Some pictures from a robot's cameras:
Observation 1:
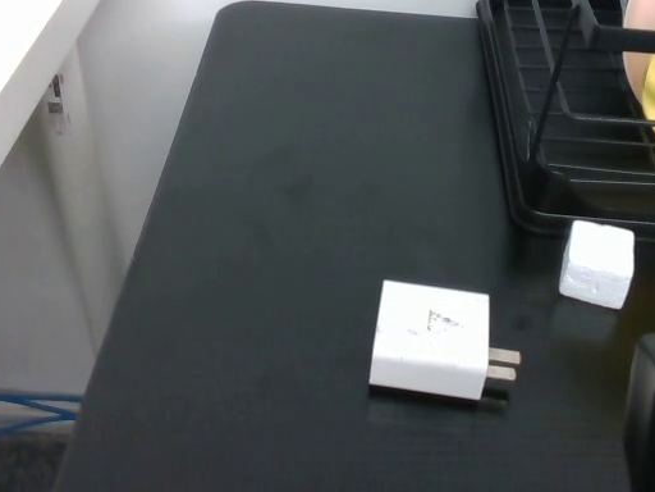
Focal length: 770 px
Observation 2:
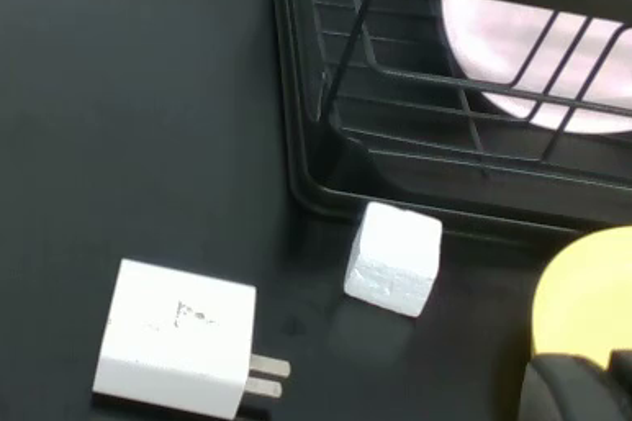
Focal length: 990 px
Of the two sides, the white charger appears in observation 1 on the right.
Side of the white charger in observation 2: left.
